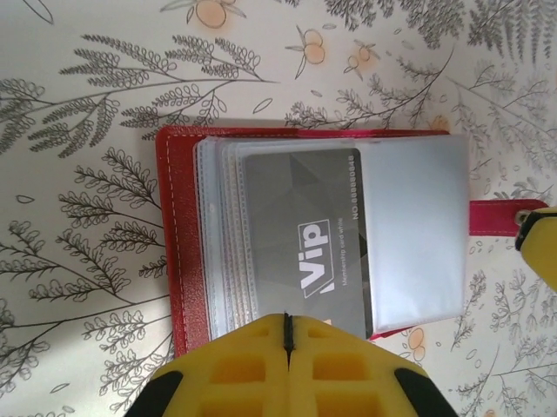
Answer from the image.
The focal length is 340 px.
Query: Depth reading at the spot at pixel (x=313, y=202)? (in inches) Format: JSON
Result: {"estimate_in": 5}
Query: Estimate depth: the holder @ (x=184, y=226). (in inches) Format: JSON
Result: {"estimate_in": 5}
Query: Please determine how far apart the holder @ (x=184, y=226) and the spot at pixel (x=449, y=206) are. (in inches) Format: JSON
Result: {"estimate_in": 5}
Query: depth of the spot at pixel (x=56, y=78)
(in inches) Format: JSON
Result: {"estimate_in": 4}
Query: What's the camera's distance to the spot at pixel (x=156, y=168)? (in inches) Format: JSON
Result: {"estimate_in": 5}
